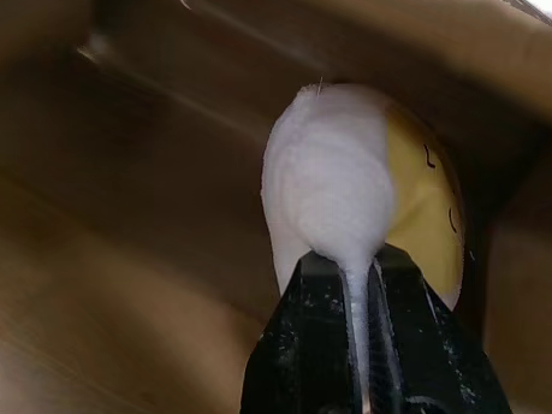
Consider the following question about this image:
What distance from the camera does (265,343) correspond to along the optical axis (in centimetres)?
6.9

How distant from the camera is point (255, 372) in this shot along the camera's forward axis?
0.213ft

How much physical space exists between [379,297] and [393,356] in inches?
0.43

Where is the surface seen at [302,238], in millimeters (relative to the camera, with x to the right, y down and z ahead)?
(5, 6, 90)

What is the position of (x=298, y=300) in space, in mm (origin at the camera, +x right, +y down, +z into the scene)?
(4, 14, 74)

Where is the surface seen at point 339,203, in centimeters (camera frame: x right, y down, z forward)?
(1.2, -0.1, 8.8)

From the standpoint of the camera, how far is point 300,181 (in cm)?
9.4

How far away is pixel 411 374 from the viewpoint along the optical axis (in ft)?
0.202

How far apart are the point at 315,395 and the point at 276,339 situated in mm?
10

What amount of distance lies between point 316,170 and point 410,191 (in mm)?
27

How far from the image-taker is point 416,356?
0.210ft

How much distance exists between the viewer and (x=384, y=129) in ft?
0.355

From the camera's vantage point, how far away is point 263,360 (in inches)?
2.60

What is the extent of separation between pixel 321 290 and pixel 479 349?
2.5 cm

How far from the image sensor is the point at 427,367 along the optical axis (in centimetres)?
6.3

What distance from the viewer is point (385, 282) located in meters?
0.076
